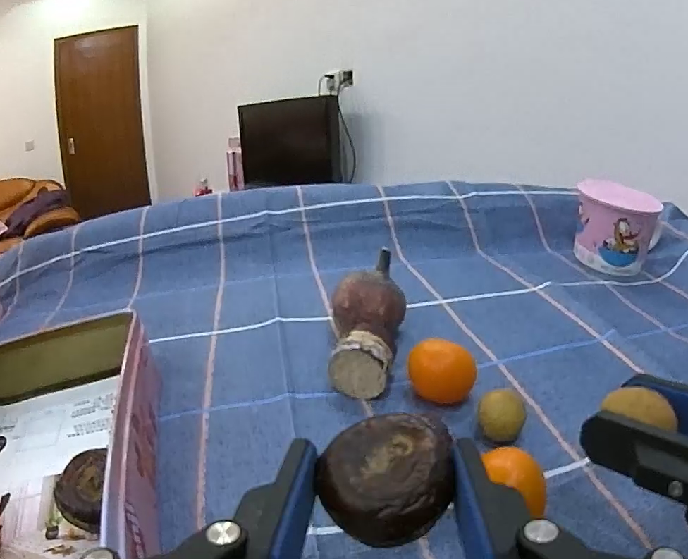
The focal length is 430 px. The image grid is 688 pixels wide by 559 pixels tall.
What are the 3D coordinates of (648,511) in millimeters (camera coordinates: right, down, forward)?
(136, 99, 135)

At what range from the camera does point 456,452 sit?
0.10 metres

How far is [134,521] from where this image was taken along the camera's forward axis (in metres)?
0.12

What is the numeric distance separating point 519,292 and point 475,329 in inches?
3.22

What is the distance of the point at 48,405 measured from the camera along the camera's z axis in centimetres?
22.7

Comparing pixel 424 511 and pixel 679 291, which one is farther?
pixel 679 291

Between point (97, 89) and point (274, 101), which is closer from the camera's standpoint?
point (274, 101)

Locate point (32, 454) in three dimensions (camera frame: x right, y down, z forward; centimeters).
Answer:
(-18.5, 9.1, 18.7)

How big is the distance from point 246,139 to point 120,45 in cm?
278.0

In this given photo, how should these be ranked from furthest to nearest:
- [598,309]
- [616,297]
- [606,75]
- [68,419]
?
[606,75] → [616,297] → [598,309] → [68,419]

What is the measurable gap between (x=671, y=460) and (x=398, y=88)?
5.223 ft

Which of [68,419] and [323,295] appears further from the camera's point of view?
[323,295]

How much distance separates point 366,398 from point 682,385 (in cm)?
16.2

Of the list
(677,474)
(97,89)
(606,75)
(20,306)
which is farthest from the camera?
(97,89)

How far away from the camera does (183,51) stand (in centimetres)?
293.3

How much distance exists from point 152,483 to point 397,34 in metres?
1.62

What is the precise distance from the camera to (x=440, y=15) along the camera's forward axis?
1236 millimetres

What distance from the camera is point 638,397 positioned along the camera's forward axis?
0.11 metres

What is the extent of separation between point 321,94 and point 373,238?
1545 millimetres

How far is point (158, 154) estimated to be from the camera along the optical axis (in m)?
3.92

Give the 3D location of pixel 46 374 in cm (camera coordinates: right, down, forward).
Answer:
(-20.4, 5.5, 23.7)

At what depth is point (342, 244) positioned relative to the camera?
442 millimetres

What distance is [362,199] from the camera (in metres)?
0.46
